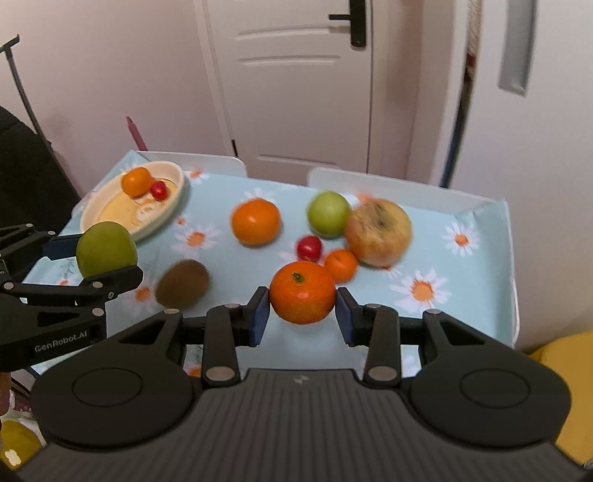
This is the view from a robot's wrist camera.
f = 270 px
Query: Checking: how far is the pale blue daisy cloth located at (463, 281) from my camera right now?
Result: 27.2 cm
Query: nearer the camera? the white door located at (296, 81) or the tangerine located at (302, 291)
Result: The tangerine
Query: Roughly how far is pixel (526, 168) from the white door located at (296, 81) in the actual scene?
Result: 106.9 cm
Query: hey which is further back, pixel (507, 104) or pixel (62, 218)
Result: Pixel (62, 218)
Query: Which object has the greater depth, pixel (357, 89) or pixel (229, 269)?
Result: Pixel (357, 89)
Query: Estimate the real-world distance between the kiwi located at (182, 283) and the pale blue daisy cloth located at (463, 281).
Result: 30.9 cm
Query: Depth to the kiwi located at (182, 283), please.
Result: 26.7 cm
